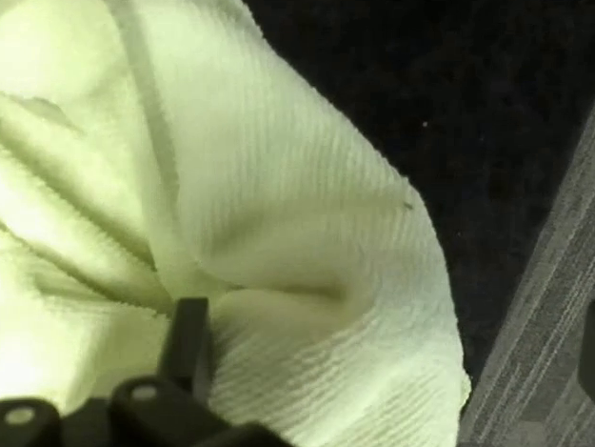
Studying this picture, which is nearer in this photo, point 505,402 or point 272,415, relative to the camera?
point 272,415

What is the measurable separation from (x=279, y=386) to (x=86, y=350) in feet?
0.18

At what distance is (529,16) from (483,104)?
28 millimetres

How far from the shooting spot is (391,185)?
0.17 meters

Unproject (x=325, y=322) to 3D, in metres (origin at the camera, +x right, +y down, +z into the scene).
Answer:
(0.006, 0.022, 0.152)

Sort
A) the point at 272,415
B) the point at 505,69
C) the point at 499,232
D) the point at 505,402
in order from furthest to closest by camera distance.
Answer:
the point at 505,402 > the point at 499,232 > the point at 505,69 > the point at 272,415

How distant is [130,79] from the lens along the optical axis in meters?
0.16

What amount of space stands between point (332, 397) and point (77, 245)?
0.259 ft

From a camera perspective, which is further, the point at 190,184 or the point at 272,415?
the point at 190,184

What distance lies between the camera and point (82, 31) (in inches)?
6.19

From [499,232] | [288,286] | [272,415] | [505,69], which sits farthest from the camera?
[499,232]

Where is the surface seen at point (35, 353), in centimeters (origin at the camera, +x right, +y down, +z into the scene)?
(-6.6, 3.3, 17.2)

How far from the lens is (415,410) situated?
6.47 inches

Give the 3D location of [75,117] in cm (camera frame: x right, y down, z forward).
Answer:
(-5.6, -2.7, 17.4)

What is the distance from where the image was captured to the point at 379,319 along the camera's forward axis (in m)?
0.15

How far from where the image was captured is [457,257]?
0.811 ft

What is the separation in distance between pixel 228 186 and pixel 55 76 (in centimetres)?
4.9

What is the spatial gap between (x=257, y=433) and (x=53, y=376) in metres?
0.09

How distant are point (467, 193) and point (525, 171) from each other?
0.02 meters

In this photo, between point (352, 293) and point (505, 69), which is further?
point (505, 69)

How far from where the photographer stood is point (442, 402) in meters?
0.17

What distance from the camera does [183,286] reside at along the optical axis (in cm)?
18.0

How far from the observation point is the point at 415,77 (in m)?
0.21
